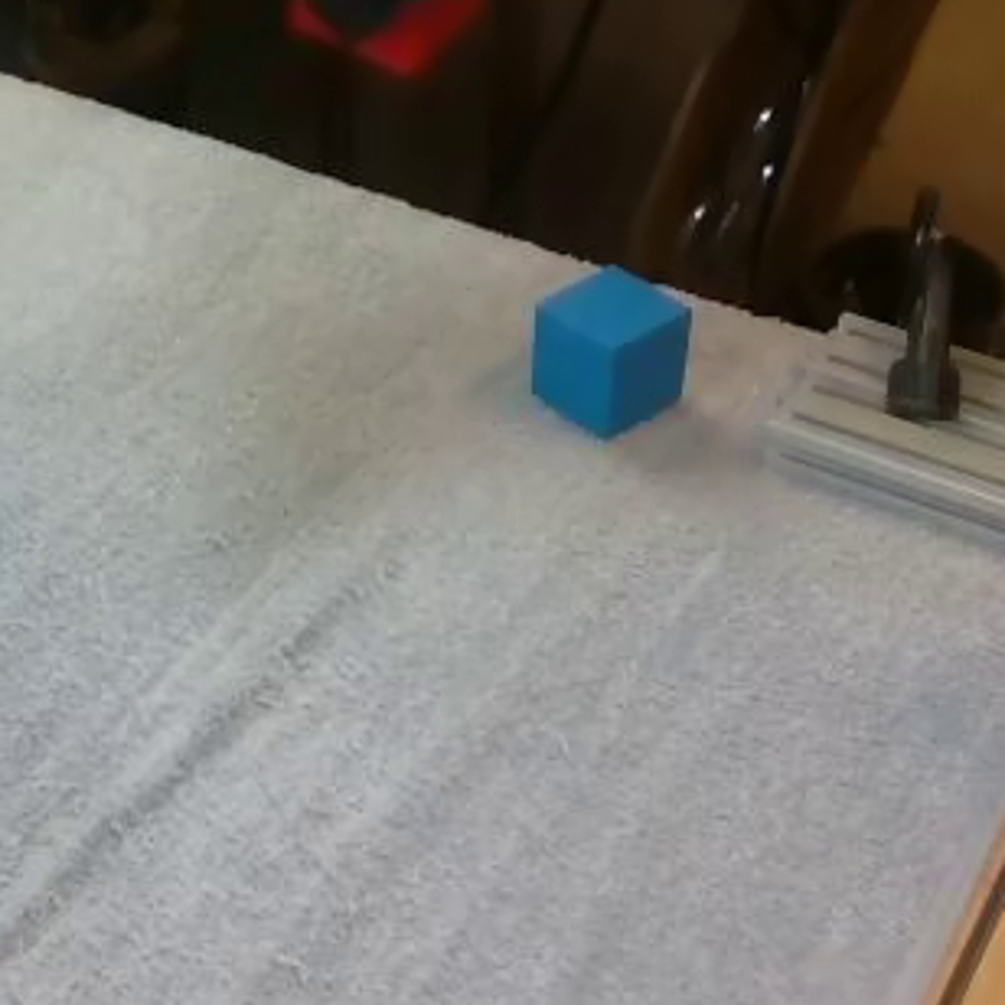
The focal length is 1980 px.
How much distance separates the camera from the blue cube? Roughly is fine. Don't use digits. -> Six hundred ninety-nine millimetres.
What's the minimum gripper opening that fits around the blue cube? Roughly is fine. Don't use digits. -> Fifty-six millimetres.
